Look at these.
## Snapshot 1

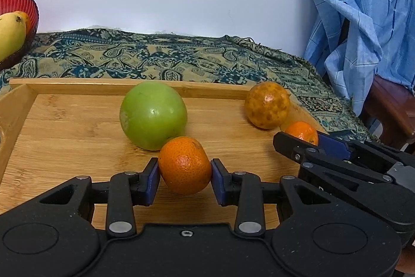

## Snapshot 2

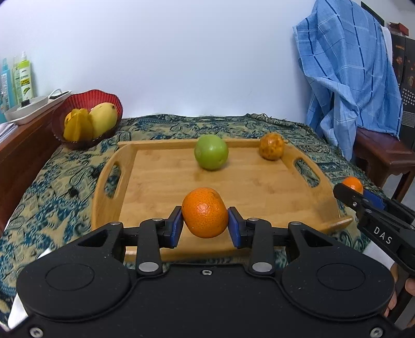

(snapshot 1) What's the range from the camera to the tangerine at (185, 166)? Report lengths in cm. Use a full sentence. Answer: The depth of the tangerine at (185, 166) is 13cm.
